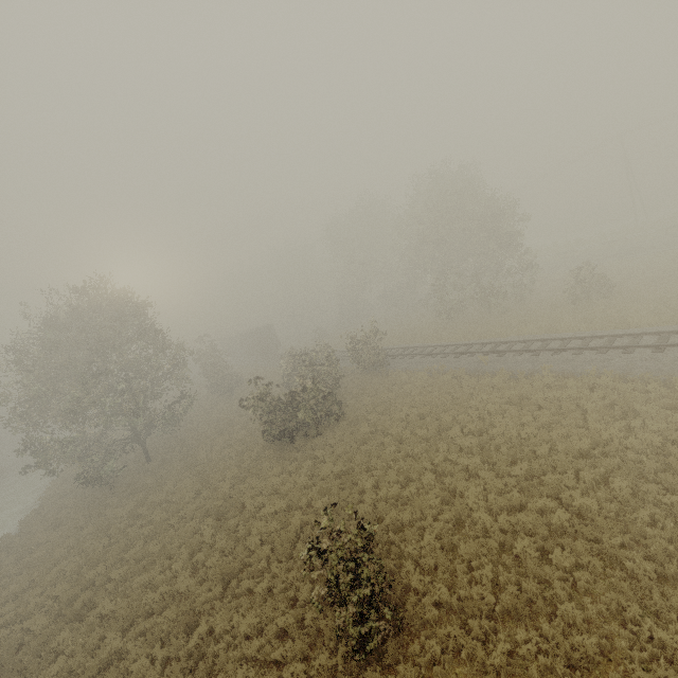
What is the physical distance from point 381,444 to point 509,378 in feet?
27.1

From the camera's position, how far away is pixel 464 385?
19.9 metres

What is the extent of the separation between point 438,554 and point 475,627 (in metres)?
2.14

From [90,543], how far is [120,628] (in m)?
7.91

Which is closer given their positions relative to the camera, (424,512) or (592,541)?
(592,541)

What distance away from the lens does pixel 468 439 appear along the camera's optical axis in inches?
589

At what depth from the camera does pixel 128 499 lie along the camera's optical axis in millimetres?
22156

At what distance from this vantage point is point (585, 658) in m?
6.73

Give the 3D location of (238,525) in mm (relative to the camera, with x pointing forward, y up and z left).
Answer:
(14938, -8239, 4411)

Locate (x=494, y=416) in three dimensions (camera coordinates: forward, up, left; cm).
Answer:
(1562, -359, -715)

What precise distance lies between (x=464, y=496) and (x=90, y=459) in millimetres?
24939

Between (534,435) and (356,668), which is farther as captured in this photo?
(534,435)

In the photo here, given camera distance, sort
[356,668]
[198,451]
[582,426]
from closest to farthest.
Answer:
[356,668] → [582,426] → [198,451]

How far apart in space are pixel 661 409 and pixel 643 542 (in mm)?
6208

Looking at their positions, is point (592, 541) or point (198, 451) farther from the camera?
point (198, 451)

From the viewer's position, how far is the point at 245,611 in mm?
10875

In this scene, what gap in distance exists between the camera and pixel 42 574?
16703 mm

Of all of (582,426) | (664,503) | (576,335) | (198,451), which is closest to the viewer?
(664,503)

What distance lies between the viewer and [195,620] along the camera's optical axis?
35.7 feet

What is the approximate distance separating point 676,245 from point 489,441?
32.3 m

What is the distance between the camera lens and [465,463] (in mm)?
13375
